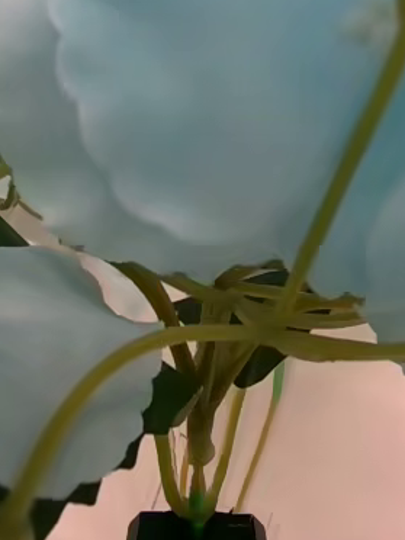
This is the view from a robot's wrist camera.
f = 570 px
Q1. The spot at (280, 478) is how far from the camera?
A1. Approximately 28.3 centimetres

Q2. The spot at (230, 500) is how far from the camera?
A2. Approximately 28.3 centimetres

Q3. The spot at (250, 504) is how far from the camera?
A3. Approximately 28.3 centimetres

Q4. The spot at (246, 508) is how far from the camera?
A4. Approximately 28.3 centimetres

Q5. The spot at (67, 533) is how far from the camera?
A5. Approximately 28.6 centimetres

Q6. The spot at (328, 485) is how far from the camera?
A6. Approximately 28.1 centimetres

